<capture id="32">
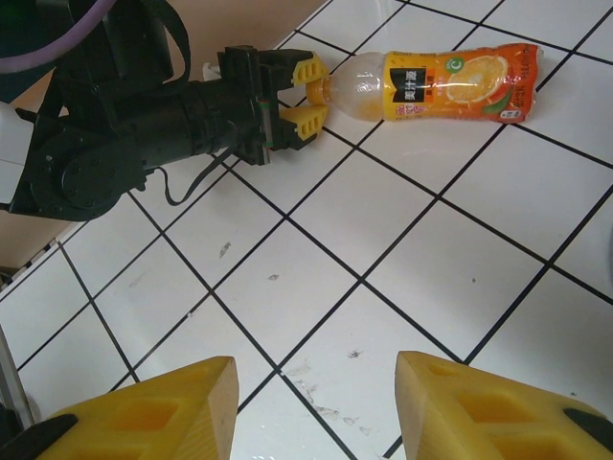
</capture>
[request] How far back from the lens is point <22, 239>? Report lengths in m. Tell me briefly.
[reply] The z-distance from the camera to point <22, 239> is 0.485 m.
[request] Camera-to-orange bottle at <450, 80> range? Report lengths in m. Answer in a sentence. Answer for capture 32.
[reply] The range from the camera to the orange bottle at <450, 80> is 0.316 m.
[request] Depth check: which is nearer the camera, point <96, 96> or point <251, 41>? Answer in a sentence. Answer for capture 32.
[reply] Looking at point <96, 96> and point <251, 41>, what sits nearer the lens is point <96, 96>.
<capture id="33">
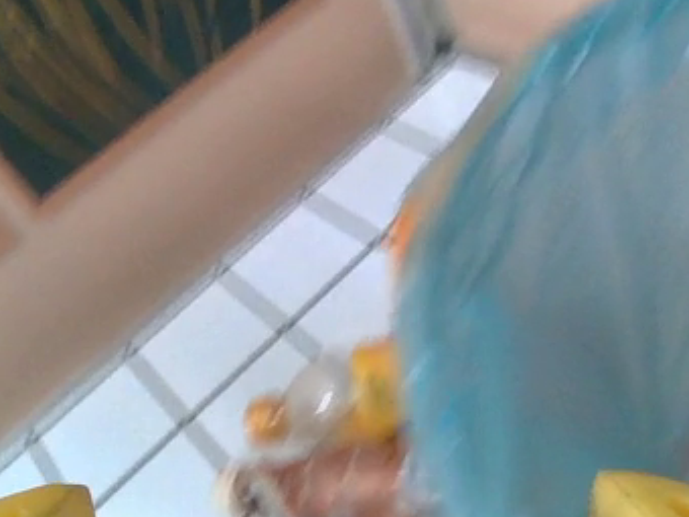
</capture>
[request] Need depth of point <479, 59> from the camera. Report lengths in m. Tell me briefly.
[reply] The distance between the lens and point <479, 59> is 0.749 m.
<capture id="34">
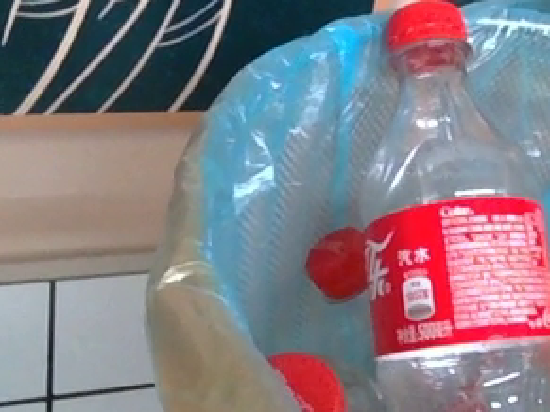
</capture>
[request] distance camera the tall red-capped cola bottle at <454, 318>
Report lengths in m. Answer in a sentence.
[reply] The distance from the camera to the tall red-capped cola bottle at <454, 318> is 0.225 m.
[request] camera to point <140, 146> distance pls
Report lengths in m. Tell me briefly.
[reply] The distance between the lens and point <140, 146> is 0.541 m.
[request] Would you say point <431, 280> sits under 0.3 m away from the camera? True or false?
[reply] true
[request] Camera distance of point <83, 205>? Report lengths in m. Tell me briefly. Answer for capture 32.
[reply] The distance from the camera to point <83, 205> is 0.237 m.
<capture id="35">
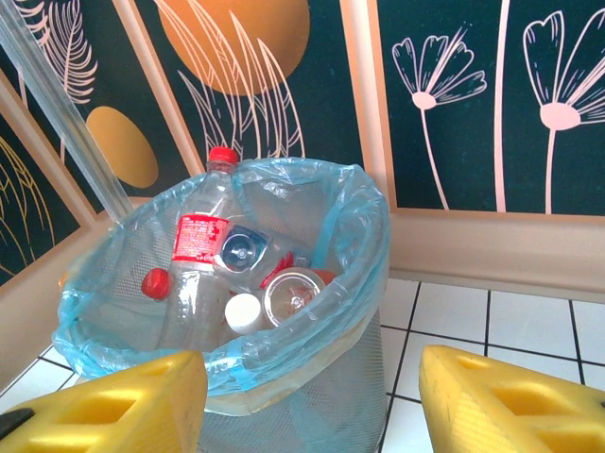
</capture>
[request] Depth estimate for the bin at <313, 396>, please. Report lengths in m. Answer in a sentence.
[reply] From the viewpoint of this photo, the bin at <313, 396> is 0.271 m away.
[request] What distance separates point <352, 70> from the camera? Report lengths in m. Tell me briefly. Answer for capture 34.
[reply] Point <352, 70> has a depth from the camera of 0.288 m.
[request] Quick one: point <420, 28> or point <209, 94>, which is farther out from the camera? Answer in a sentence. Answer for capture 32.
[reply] Of the pair point <209, 94> and point <420, 28>, the one farther out is point <420, 28>.
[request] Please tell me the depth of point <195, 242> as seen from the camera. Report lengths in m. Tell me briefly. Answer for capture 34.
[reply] The camera is separated from point <195, 242> by 0.187 m.
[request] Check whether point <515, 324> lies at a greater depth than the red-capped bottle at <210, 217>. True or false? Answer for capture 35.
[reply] true
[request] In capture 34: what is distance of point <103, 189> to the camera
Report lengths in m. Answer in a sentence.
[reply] Seen from the camera, point <103, 189> lies at a depth of 0.561 m.
